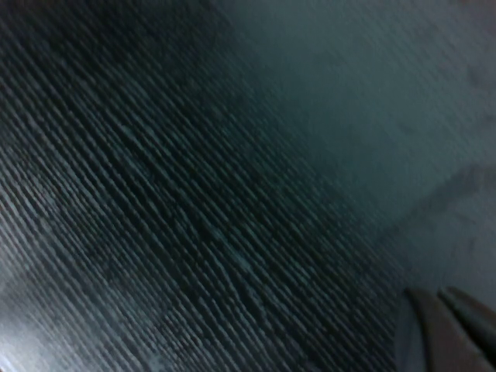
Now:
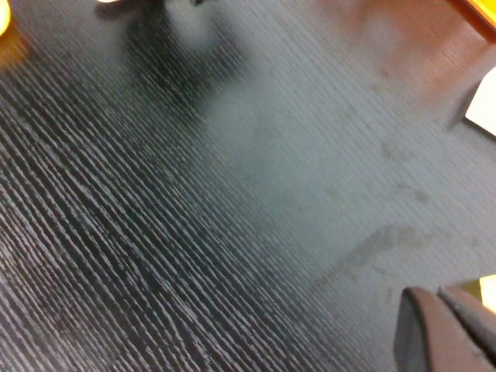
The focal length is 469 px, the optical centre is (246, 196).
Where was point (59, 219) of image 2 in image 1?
[101, 163]
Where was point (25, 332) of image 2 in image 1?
[74, 282]
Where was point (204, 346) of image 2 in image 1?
[260, 297]
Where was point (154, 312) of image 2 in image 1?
[206, 262]
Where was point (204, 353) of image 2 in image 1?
[261, 305]
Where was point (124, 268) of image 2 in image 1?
[172, 215]
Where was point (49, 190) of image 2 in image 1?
[89, 131]
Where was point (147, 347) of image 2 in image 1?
[200, 298]
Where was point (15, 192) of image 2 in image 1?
[53, 134]
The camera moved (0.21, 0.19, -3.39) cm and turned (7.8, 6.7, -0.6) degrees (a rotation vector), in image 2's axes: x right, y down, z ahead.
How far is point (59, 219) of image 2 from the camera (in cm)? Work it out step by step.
In image 1: (101, 163)
Lens distortion: small
With the camera's turn undone = (101, 163) rotated by (-7.8, -6.7, 0.6) degrees = (38, 225)
Parallax in x = 38 - 59 = -21 px
Pixels from centre = 38 - 246 = -208 px
Depth = (focal length × move right - pixels from centre × move ahead) / parallax = (469 × 0.21 - (-208) × (-3.39)) / (-21) = (98.49 - 705.12) / (-21) = -606.63 / (-21) = 28.9 cm
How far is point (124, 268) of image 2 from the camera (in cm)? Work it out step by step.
In image 1: (172, 215)
Lens distortion: small
With the camera's turn undone = (172, 215) rotated by (-7.8, -6.7, 0.6) degrees = (112, 280)
Parallax in x = 112 - 124 = -12 px
Pixels from centre = 112 - 246 = -134 px
Depth = (focal length × move right - pixels from centre × move ahead) / parallax = (469 × 0.21 - (-134) × (-3.39)) / (-12) = (98.49 - 454.26) / (-12) = -355.77 / (-12) = 29.6 cm
